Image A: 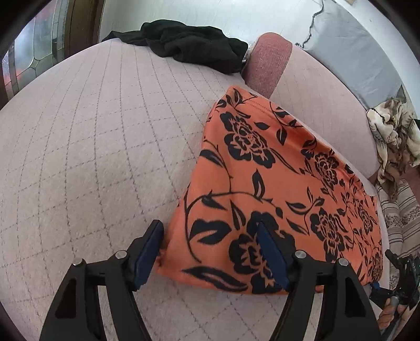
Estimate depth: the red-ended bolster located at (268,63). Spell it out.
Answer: Three hundred fifty-three millimetres
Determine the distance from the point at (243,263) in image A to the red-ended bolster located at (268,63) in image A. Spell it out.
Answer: Four hundred eighty-nine millimetres
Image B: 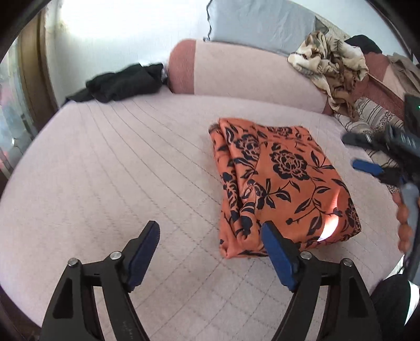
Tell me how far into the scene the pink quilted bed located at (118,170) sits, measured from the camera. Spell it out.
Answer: Two hundred seventy-nine millimetres
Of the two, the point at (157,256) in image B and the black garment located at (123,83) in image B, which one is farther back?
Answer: The black garment located at (123,83) in image B
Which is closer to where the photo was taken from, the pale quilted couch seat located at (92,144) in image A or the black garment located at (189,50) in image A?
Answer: The pale quilted couch seat
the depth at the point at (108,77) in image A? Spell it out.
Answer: Two hundred five millimetres
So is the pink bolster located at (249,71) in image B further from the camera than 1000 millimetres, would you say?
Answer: No
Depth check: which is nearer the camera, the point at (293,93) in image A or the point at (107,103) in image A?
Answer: The point at (107,103) in image A
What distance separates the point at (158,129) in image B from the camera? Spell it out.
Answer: Three hundred seventy-seven millimetres
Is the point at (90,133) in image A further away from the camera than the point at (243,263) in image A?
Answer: Yes
